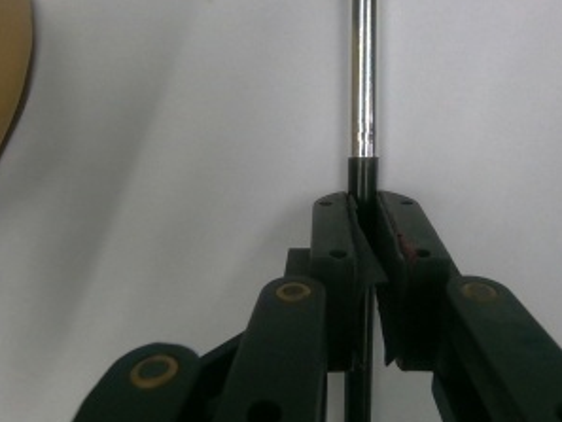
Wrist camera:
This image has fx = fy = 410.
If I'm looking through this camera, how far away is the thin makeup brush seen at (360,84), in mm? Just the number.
99
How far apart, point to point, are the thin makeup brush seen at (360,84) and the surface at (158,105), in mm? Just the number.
52
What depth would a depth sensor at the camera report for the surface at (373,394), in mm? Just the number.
105
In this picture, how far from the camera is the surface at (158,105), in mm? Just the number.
108
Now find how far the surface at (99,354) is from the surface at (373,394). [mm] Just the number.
77
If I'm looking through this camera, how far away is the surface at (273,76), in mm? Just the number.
103
